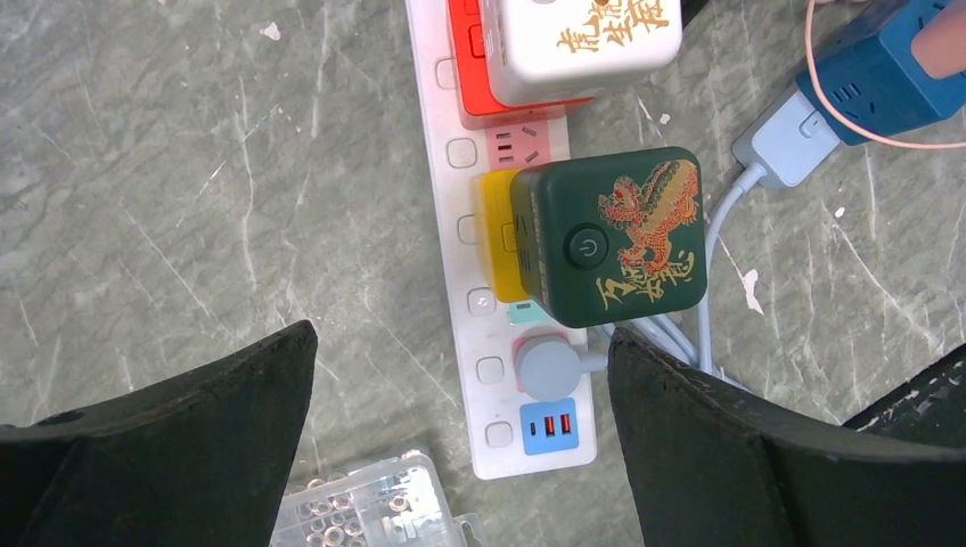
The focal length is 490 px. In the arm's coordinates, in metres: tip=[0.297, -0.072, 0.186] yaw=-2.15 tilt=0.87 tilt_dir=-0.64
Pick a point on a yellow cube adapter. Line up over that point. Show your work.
Yellow cube adapter: pixel (491, 185)
Where the gripper would land: (455, 302)
Offset right in the picture ≈ 0.014 m
Offset up in the picture ≈ 0.056 m
Picture right, in the arm's axes = (cos(yaw), sin(yaw)) = (cos(-2.15), sin(-2.15)) = (-0.547, -0.837)
Picture up, in the arm's axes = (-sin(yaw), cos(yaw)) = (0.837, -0.547)
Move = offset right · picture right + offset up · picture up = 0.014 · (-0.547, -0.837) + 0.056 · (0.837, -0.547) = (0.039, -0.042) m
New position = tip + move = (0.297, -0.072) + (0.039, -0.042) = (0.336, -0.114) m
Distance to move = √(0.039² + (-0.042)²) = 0.057 m
Lined up before moving (within 0.02 m)? 0.057 ≥ 0.02, so no
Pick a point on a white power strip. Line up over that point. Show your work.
White power strip: pixel (484, 333)
Where the gripper would land: (455, 302)
Offset right in the picture ≈ 0.018 m
Offset up in the picture ≈ -0.018 m
Picture right, in the arm's axes = (cos(yaw), sin(yaw)) = (cos(-2.15), sin(-2.15)) = (-0.547, -0.837)
Picture up, in the arm's axes = (-sin(yaw), cos(yaw)) = (0.837, -0.547)
Move = offset right · picture right + offset up · picture up = 0.018 · (-0.547, -0.837) + (-0.018) · (0.837, -0.547) = (-0.025, -0.005) m
New position = tip + move = (0.297, -0.072) + (-0.025, -0.005) = (0.272, -0.077) m
Distance to move = √((-0.025)² + (-0.005)²) = 0.025 m
Lined up before moving (within 0.02 m)? 0.025 ≥ 0.02, so no
